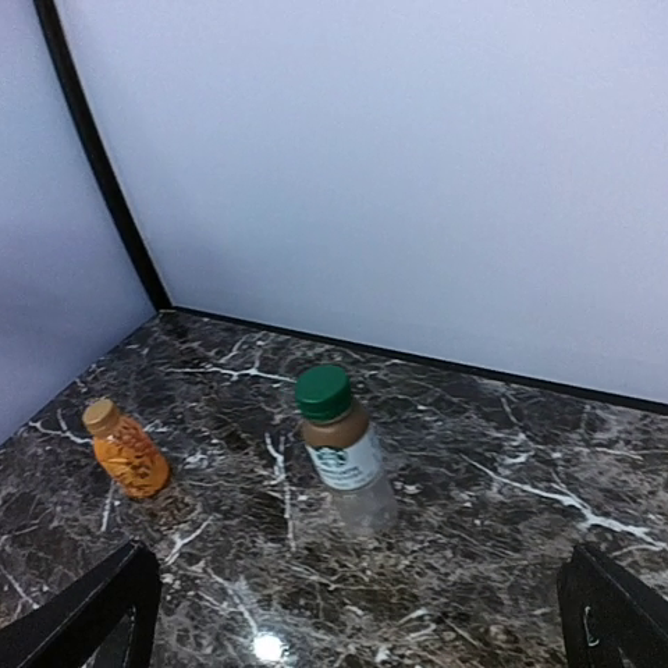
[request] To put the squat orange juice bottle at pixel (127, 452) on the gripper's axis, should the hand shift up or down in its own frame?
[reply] down
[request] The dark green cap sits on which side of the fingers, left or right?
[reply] left
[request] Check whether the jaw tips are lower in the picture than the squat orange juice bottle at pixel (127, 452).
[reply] yes
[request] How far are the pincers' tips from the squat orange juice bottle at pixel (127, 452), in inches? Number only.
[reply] 17.6
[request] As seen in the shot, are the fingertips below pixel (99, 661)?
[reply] no
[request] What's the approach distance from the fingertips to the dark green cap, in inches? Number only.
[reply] 8.4
